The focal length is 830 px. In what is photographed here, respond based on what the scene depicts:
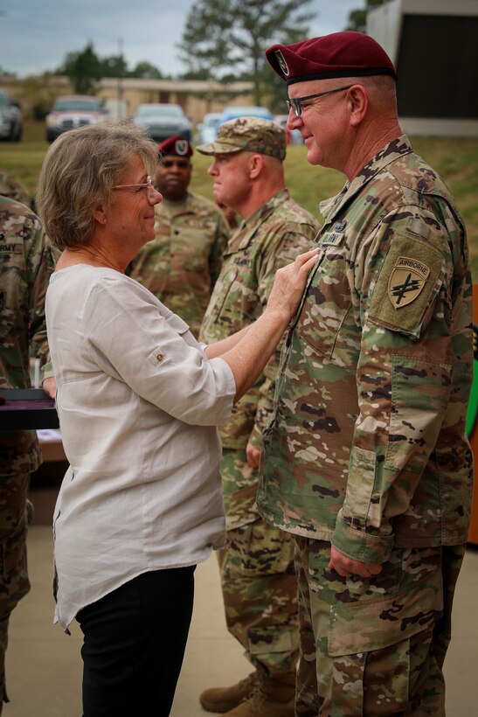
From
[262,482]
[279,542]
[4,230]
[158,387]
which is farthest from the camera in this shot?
[279,542]

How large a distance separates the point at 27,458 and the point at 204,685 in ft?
4.10

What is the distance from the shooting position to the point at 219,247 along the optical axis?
4902mm

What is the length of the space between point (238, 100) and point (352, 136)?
1086 cm

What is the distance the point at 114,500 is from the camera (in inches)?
67.3

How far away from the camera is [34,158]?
1074cm

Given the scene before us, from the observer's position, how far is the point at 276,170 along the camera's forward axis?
124 inches

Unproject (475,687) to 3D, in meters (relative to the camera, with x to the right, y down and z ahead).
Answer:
(0.89, 1.23, 3.13)

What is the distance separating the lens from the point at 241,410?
2979 mm

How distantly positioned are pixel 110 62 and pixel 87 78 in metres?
0.43

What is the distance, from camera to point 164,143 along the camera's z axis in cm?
481

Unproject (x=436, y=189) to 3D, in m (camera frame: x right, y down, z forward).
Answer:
(0.42, -0.36, 1.76)

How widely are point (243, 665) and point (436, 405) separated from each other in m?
2.00

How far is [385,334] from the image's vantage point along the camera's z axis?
167cm

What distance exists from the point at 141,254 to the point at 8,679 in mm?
2471

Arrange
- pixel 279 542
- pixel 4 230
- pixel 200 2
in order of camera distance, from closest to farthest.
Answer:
pixel 4 230 → pixel 279 542 → pixel 200 2

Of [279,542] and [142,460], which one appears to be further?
[279,542]

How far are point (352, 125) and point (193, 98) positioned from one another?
1136 centimetres

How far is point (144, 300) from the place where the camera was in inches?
67.3

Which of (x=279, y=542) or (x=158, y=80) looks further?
(x=158, y=80)

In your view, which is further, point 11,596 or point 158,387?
point 11,596

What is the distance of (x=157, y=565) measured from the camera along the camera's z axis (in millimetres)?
1712

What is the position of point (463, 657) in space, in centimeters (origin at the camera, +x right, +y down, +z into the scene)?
(90, 120, 336)
